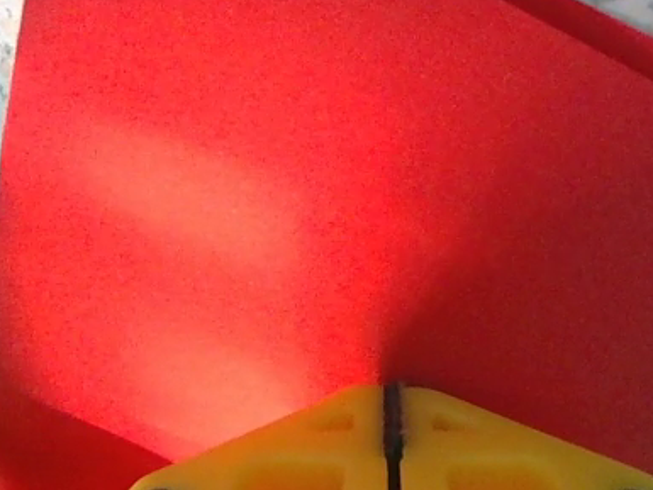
**hmm, the red paper seen at (304, 168)... left of my hand or right?
Options: right | left**
left

**Going by the picture from the wrist, should the gripper shift up or shift down to point at the red paper seen at (304, 168)?
Options: up | down**
up

**How far ahead along the tool axis is the red paper seen at (304, 168) from the TCP?**
1.0 centimeters

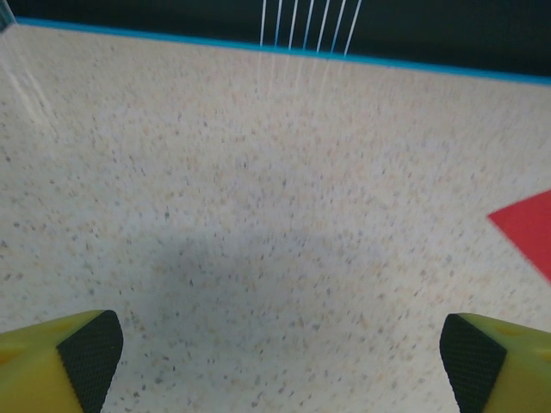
**hmm, the red paper seen at (525, 221)... left of my hand or right?
Options: right | left**
right

**How far ahead along the tool axis is the red paper seen at (525, 221) from the TCP?
Options: 34.4 centimeters | 18.1 centimeters | 65.3 centimeters**
18.1 centimeters

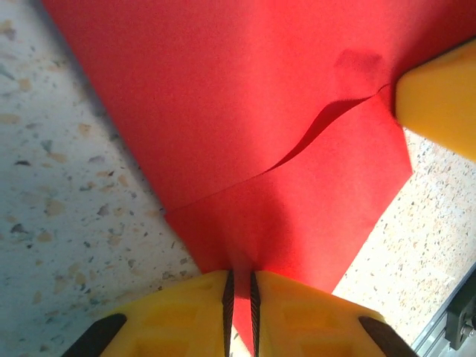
**How far ahead along the tool axis is the red paper seen at (248, 107) from the TCP?**
1.2 centimeters

